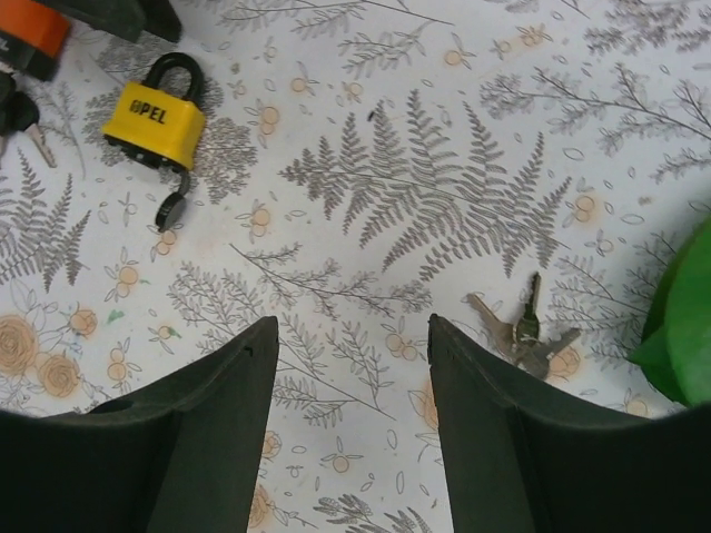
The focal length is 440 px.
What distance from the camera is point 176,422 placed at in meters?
0.066

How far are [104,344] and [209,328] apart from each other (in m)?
0.073

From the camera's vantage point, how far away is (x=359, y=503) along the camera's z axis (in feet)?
0.806

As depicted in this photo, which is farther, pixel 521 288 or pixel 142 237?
pixel 142 237

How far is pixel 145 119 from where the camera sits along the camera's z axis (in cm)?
24.0

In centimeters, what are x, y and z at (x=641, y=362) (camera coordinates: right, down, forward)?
(13.0, 4.4, 19.6)

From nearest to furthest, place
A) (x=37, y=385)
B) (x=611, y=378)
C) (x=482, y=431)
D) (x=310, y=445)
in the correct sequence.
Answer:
1. (x=482, y=431)
2. (x=611, y=378)
3. (x=310, y=445)
4. (x=37, y=385)

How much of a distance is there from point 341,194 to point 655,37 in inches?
7.12

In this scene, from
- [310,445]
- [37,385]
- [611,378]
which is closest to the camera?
[611,378]

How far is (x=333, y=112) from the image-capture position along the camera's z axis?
25.0 cm

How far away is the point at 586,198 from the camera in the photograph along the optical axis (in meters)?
0.227

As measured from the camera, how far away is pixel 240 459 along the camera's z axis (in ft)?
0.332

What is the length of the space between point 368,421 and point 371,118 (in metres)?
0.170

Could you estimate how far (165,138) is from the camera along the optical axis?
0.238 metres

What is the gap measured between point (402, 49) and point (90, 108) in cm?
19.9

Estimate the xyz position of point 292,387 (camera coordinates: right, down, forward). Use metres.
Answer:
(-0.037, 0.070, 0.253)

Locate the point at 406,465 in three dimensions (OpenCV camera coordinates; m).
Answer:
(0.029, 0.111, 0.241)

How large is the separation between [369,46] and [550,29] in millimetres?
97

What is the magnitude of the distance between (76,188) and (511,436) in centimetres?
30.2

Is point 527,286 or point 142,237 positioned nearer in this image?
point 527,286

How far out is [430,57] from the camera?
9.50 inches

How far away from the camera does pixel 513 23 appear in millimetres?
234
